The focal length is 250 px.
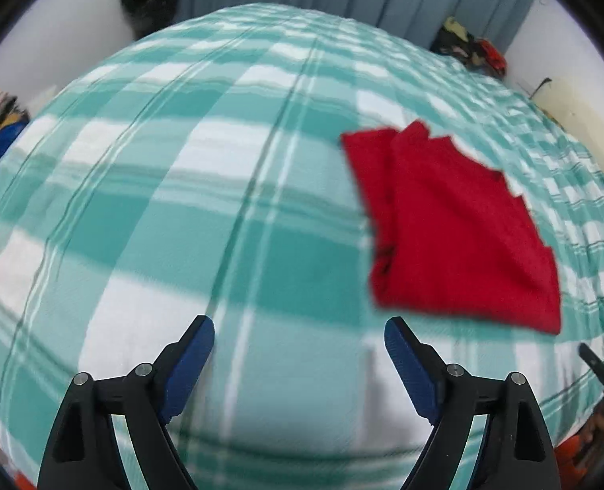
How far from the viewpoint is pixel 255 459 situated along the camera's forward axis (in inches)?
3.44

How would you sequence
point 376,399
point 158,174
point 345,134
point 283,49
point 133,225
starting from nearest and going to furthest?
point 376,399 → point 133,225 → point 158,174 → point 345,134 → point 283,49

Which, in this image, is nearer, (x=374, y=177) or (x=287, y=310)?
(x=287, y=310)

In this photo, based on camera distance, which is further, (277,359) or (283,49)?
(283,49)

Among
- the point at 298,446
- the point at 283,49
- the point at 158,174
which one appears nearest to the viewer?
the point at 298,446

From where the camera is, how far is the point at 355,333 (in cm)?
13.4

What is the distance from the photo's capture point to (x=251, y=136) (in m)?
0.207

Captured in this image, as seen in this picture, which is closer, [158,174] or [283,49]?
[158,174]

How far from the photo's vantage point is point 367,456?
95 mm

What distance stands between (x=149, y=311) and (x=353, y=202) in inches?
6.38

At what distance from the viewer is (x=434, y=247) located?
0.165 meters

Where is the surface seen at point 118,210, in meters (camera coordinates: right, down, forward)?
(-0.139, -0.027, 0.149)

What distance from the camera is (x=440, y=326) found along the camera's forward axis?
147 mm

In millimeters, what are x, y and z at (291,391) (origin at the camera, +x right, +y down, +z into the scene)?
(-5, 75, 110)

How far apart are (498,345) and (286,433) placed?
0.609ft

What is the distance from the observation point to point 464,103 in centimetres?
51.6

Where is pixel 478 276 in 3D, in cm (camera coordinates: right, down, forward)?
(15.0, 2.5, 16.8)

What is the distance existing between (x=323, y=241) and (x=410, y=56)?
953 millimetres

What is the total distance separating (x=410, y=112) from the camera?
1.038ft

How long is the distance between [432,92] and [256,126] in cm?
47.7

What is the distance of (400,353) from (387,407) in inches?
1.97

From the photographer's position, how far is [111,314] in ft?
0.360

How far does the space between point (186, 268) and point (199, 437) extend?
98 millimetres
